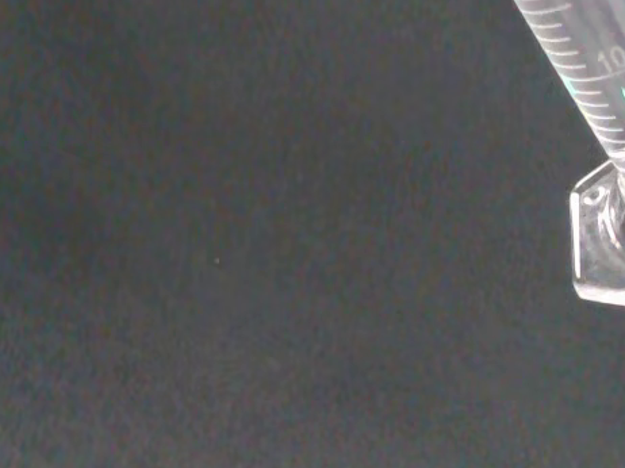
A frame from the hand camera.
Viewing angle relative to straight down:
7°
